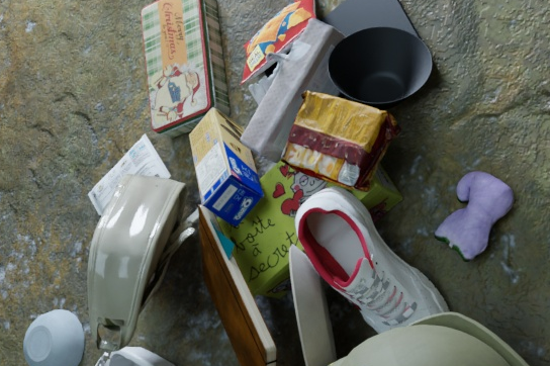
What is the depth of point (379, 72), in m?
1.097
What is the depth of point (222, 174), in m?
1.168
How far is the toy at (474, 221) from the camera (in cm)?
107.1
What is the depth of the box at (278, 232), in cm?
116.4
